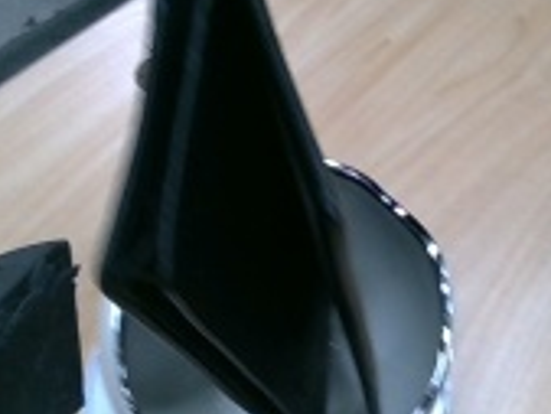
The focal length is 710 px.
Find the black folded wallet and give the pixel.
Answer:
(233, 187)

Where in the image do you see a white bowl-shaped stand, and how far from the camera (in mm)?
(399, 285), 292 mm

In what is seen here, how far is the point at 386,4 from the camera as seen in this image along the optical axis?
1.680 ft

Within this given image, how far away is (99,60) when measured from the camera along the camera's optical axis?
1.630 ft

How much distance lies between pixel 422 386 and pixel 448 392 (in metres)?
0.065

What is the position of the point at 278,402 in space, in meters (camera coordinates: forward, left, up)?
(0.224, -0.001, -0.062)

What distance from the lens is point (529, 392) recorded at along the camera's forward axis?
32.3 cm

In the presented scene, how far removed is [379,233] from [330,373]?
7.2cm

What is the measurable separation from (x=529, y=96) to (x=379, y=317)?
0.211m

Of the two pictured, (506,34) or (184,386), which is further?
(506,34)

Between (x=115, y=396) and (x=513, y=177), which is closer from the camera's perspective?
(x=115, y=396)

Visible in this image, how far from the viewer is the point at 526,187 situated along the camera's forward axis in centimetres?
39.8

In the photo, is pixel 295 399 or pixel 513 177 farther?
pixel 513 177

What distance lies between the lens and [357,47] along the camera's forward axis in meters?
0.485

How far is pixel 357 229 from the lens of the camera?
0.297 metres

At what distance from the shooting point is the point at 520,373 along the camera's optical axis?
33.0 cm

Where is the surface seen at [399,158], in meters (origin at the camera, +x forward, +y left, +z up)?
(0.420, -0.074, 0.029)

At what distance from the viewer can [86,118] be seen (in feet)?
1.513

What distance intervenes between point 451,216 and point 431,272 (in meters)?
0.126
